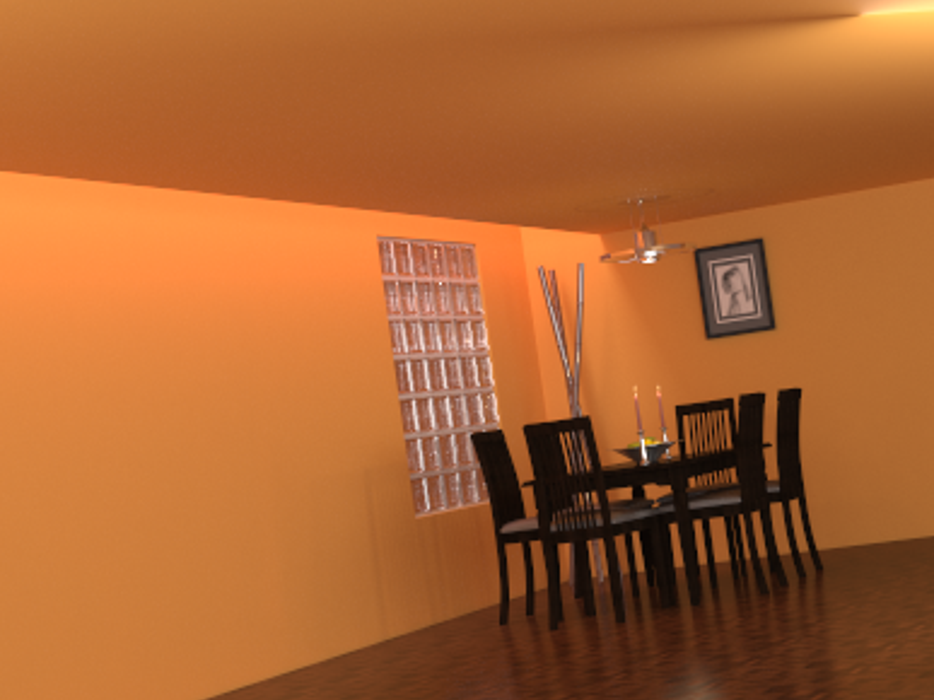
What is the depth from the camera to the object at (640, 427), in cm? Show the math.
Edges: (634, 385), (643, 465)
True size parallel to the image plane ≈ 33.2 cm
Size in pixels = √((643 - 634)² + (465 - 385)²) = 81 px
Focal length ≈ 2140 px
Depth = focal length · true size / size in pixels = 2140 · 33.2 / 81 = 877.1 cm
